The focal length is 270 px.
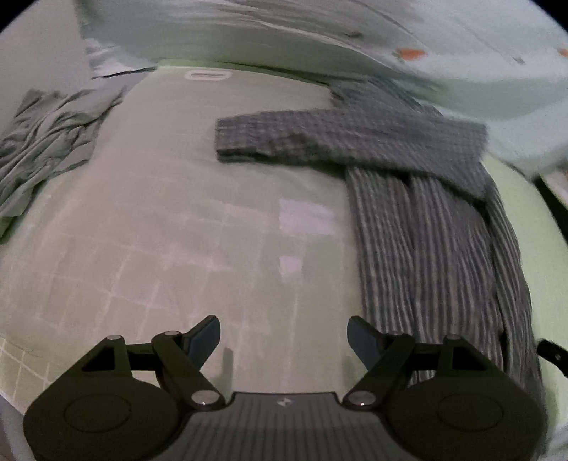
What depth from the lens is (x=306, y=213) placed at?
0.265m

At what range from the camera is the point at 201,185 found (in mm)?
264

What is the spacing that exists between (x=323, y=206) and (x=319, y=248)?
0.183 ft

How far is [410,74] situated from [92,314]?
640mm

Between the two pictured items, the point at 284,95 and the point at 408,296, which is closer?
the point at 408,296

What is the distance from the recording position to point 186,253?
220mm

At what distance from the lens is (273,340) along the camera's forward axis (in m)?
0.193

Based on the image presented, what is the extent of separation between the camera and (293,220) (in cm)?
25.8

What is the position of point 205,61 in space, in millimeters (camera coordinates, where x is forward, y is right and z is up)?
(439, -169, 436)

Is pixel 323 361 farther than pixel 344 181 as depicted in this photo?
No

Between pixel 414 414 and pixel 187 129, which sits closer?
pixel 414 414

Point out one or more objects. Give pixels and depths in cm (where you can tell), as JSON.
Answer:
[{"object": "pale gridded mat", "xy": [159, 231], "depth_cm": 22.7}, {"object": "blue-and-white plaid shirt", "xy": [419, 231], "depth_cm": 25.7}, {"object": "crumpled grey garment", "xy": [46, 141]}]

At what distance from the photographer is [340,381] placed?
0.601 ft

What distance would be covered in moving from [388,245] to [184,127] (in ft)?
0.997

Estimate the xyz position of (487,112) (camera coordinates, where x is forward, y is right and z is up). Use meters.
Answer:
(0.423, 0.494, 0.363)

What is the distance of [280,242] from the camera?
241mm

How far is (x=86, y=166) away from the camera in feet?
0.850

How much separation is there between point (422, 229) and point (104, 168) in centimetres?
38.0
